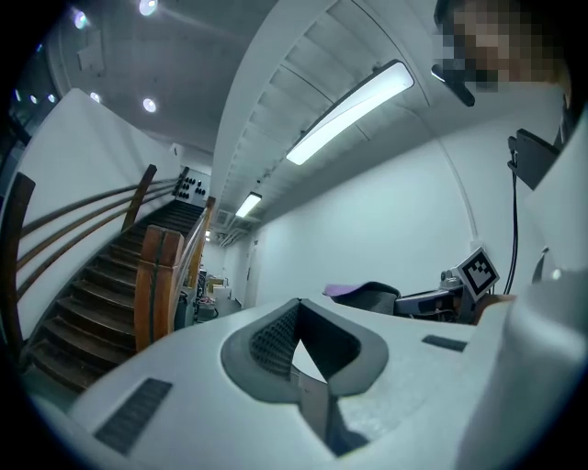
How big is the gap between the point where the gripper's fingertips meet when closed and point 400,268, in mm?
1008

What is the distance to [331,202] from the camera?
1.544 m

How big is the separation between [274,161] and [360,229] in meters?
1.444

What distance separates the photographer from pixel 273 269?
2.310 m

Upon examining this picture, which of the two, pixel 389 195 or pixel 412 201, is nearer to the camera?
pixel 412 201

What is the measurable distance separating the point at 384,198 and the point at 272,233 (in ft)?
6.887

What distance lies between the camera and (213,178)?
186.9cm

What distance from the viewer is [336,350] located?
6.5cm

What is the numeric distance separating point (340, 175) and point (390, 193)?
68.9 centimetres

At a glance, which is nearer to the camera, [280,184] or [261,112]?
[261,112]

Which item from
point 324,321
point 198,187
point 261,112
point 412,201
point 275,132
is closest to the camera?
point 324,321

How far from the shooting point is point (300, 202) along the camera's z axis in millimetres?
2103

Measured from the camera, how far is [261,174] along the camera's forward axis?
2.073 meters

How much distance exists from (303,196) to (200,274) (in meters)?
3.220

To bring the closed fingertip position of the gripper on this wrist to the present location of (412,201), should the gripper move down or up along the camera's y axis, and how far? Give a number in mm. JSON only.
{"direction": "up", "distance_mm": 275}

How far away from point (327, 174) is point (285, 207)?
3.458 ft

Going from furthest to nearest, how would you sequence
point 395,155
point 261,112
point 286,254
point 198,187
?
point 198,187
point 286,254
point 261,112
point 395,155

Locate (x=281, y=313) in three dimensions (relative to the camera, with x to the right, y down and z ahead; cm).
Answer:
(-1.0, 5.1, 7.9)

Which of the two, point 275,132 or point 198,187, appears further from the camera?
point 198,187

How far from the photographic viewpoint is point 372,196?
44.03 inches

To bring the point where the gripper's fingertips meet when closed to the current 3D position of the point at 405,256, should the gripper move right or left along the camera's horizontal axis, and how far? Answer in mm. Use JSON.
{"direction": "right", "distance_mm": 731}

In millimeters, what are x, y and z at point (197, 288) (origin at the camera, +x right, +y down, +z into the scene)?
(-2513, 1442, 2924)

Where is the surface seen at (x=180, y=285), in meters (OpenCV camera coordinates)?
(-1.058, 0.483, 0.991)

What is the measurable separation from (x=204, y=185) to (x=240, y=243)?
3161 mm

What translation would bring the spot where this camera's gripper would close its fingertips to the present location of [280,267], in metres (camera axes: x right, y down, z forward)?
(-0.268, 0.507, 2.010)

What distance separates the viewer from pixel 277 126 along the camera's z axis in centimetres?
126.0

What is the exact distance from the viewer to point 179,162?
3144 mm
